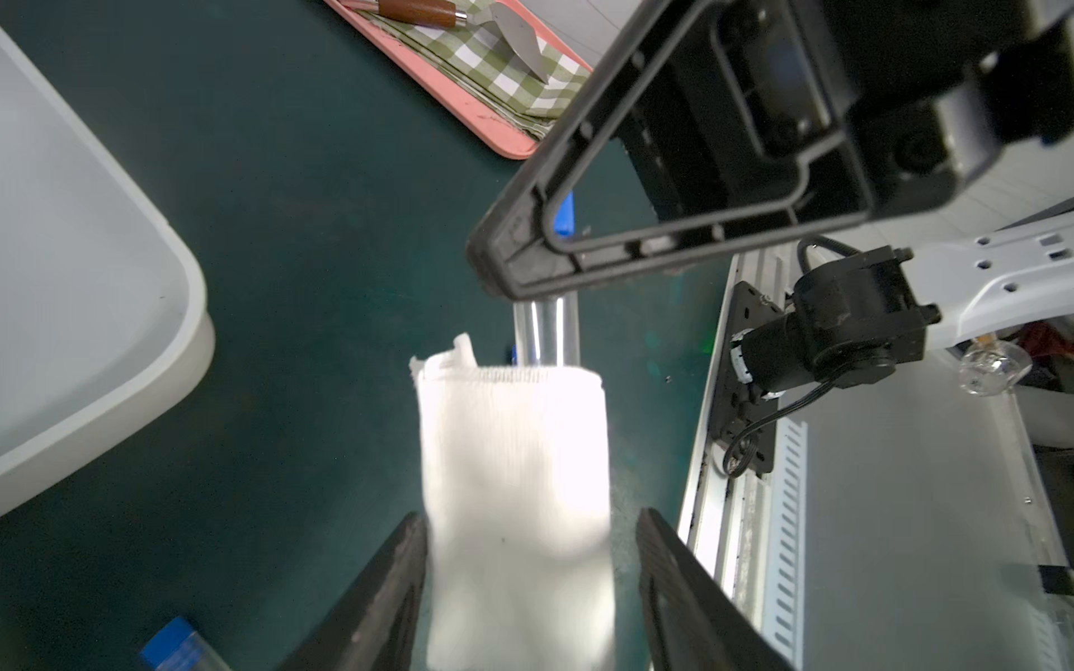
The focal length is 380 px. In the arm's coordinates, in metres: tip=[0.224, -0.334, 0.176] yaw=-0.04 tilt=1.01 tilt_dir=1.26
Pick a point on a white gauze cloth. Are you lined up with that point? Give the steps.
White gauze cloth: pixel (516, 492)
Spot straight below the gripper: (531, 536)
Gap right in the image ≈ -0.009 m
Gap up in the image ≈ 0.008 m
Image right, in the arm's axes = (cos(yaw), sin(yaw)) = (cos(-0.04), sin(-0.04)) = (0.999, -0.040)
Image up, in the arm's axes = (-sin(yaw), cos(yaw)) = (0.040, 0.999)
Move = gap right · image right + gap up · image up = -0.009 · (0.999, -0.040) + 0.008 · (0.040, 0.999) = (-0.009, 0.008) m
Target = tip + move = (0.224, -0.334) + (-0.009, 0.008) = (0.215, -0.326) m
Length of the move = √((-0.009)² + 0.008²) = 0.012 m
Lined up (within 0.02 m)? 0.012 < 0.02, so yes
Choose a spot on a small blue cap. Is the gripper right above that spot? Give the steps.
Small blue cap: pixel (162, 646)
Spot straight below the gripper: (531, 536)
Gap right in the image ≈ -0.113 m
Gap up in the image ≈ -0.041 m
Image right, in the arm's axes = (cos(yaw), sin(yaw)) = (cos(-0.04), sin(-0.04)) = (0.999, -0.040)
Image up, in the arm's axes = (-sin(yaw), cos(yaw)) = (0.040, 0.999)
Move = gap right · image right + gap up · image up = -0.113 · (0.999, -0.040) + (-0.041) · (0.040, 0.999) = (-0.115, -0.036) m
Target = tip + move = (0.224, -0.334) + (-0.115, -0.036) = (0.109, -0.370) m
Length of the move = √((-0.115)² + (-0.036)²) = 0.121 m
Lined up (within 0.02 m)? 0.121 ≥ 0.02, so no
